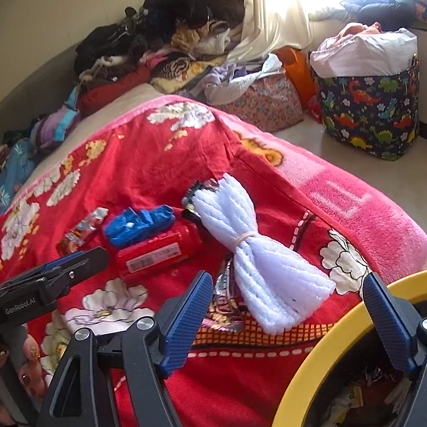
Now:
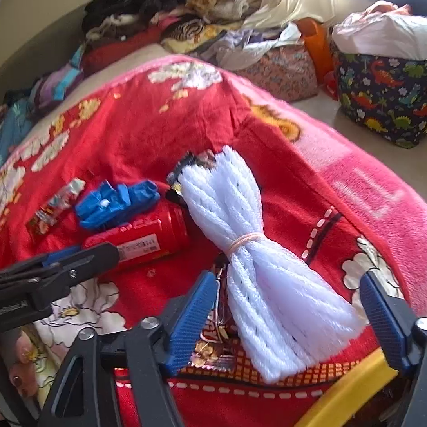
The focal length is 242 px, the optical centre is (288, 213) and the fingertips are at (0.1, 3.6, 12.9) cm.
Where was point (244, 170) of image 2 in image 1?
[241, 190]
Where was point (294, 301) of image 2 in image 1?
[282, 272]
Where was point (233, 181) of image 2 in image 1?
[233, 198]
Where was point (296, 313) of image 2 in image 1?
[286, 283]
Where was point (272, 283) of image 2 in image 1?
[266, 263]
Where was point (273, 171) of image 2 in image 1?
[262, 190]
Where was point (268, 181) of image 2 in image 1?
[259, 197]
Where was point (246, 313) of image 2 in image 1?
[249, 284]
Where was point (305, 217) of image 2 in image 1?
[289, 220]
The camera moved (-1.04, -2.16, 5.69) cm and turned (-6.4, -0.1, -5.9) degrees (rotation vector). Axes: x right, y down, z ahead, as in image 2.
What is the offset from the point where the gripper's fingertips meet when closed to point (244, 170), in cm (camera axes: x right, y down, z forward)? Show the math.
Match in image 1: (241, 190)
Lens distortion: too large to triangulate
Depth by eye: about 15.5 cm
Right of the camera = (x - centre x) * depth / focal length = (244 - 288) * 15.5 / 242 = -2.8 cm
Down from the camera = (y - centre y) * depth / focal length = (170 - 213) * 15.5 / 242 = -2.8 cm
Offset = (right, down, depth) - fingertips = (-2.8, -2.8, 15.5) - (0.1, 3.6, 12.9) = (-2.9, -6.4, 2.6) cm
Between the fingers? no
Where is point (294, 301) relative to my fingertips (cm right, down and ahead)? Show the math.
Match in image 1: (282, 272)
Lens distortion: small
Corrected for the turn = (282, 272) rotated by (6.4, 0.1, 5.9) degrees = (278, 243)
Parallax in y = 243 - 301 = -58 px
Pixels from centre = 243 - 213 = 30 px
Depth = (focal length * move down - pixels from centre * move ahead) / parallax = (242 * (-2.16) - 30 * 5.69) / (-58) = (-522.72 - 170.7) / (-58) = -693.42 / (-58) = 12.0 cm
Right of the camera: about 0.3 cm
Down from the camera: about 4.6 cm
Offset = (right, down, depth) - fingertips = (0.3, 4.6, 12.0) - (0.1, 3.6, 12.9) = (0.2, 1.0, -0.9) cm
Between the fingers? yes
